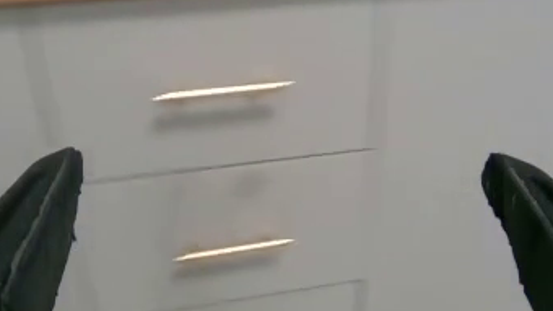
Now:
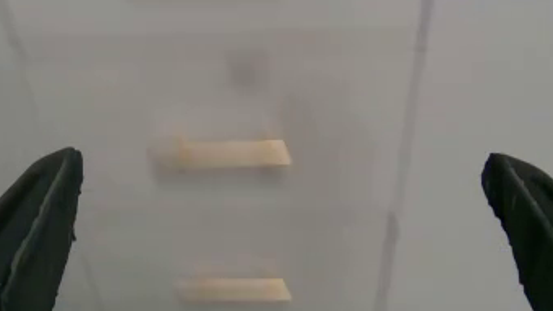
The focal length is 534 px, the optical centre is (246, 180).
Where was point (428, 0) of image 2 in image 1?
[374, 122]
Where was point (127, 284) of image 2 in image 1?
out of view
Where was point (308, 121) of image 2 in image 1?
[295, 215]
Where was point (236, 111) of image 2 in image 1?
[241, 215]
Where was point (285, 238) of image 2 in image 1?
out of view
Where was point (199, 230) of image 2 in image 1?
out of view
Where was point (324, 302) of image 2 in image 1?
out of view
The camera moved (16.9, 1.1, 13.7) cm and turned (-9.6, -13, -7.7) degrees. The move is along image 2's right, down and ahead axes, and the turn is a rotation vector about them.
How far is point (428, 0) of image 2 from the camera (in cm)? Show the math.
Same point in image 1: (374, 122)
Lens distortion: small
Without the rotation = (374, 122) rotated by (9.6, 13, 7.7) degrees = (533, 48)
Parallax in x = 533 - 428 = 105 px
Pixels from centre = 533 - 246 = 287 px
Depth = (focal length * move right - pixels from centre * move ahead) / parallax = (534 * 16.9 - 287 * 13.7) / 105 = (9024.6 - 3931.9) / 105 = 5092.7 / 105 = 48.5 cm
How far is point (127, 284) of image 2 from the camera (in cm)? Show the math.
Same point in image 1: out of view, so can't triangulate
Estimated depth ~ 75.5 cm
